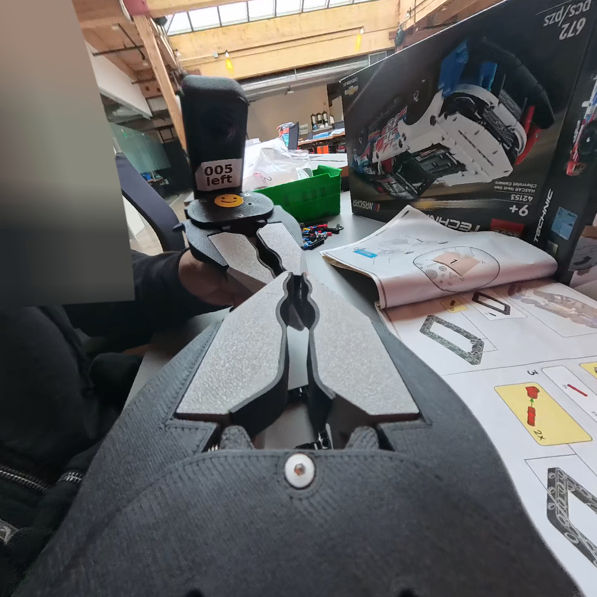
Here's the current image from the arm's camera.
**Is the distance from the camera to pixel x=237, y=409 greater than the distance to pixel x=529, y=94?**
No

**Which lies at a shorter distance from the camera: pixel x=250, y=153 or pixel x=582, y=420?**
pixel x=582, y=420

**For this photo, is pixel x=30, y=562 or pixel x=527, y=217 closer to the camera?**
pixel x=30, y=562

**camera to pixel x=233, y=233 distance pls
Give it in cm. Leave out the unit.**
19.3

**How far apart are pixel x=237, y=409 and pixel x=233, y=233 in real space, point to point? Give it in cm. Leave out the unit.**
15.5

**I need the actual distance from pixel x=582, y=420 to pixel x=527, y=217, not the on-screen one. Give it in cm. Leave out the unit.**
24.3

